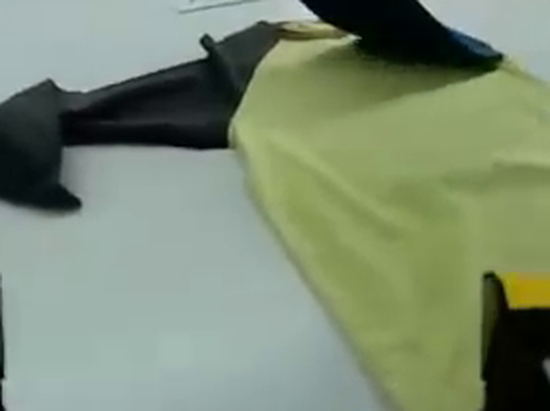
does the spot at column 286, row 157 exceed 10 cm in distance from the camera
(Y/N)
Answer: Y
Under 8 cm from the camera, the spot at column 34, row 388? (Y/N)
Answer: N
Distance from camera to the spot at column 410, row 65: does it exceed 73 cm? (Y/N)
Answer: N
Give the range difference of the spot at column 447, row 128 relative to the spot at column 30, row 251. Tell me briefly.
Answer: Roughly 10.0 cm farther from the camera.
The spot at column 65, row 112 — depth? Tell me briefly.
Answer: Looks like 29.5 cm.
